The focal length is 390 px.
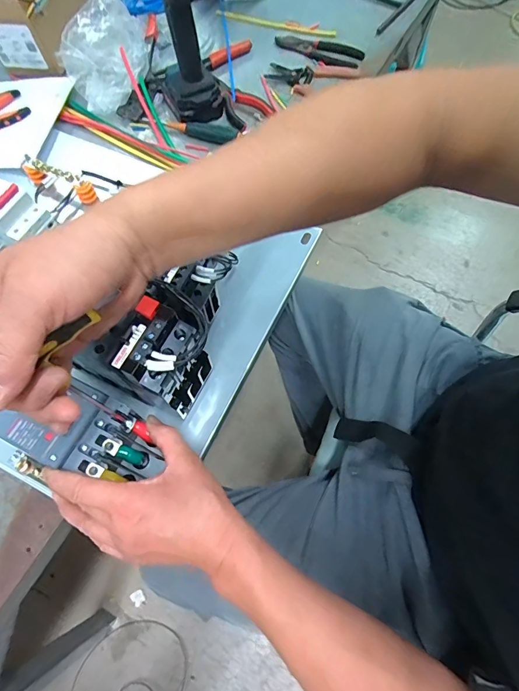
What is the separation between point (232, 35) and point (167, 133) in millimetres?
288

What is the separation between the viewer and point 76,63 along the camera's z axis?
0.598 meters

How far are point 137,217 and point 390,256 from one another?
1158 millimetres

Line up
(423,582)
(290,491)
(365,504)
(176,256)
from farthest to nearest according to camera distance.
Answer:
1. (290,491)
2. (365,504)
3. (423,582)
4. (176,256)

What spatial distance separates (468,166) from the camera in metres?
0.272

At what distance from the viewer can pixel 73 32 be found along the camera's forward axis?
1.908 ft

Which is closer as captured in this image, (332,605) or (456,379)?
(332,605)

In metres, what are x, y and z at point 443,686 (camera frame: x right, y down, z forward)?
(0.135, 0.251, 0.285)

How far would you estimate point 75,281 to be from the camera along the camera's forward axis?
205 millimetres

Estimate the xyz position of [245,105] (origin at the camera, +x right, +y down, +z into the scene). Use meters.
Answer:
(-0.023, -0.383, 0.618)

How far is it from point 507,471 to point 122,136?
2.120 feet

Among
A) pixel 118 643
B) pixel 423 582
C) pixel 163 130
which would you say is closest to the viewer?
pixel 423 582

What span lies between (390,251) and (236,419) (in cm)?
73.4

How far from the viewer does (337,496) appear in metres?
0.495

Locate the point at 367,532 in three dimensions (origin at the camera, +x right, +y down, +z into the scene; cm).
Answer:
(12.5, 21.8, 45.1)

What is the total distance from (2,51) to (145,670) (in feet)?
3.943

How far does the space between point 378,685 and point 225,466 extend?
721mm

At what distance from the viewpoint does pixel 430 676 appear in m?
0.289

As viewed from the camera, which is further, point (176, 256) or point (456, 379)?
point (456, 379)

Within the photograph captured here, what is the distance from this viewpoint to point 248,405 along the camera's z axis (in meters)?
1.077

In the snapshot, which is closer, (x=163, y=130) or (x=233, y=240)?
(x=233, y=240)

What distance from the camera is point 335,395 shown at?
601 mm

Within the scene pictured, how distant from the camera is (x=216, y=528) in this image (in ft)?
1.067
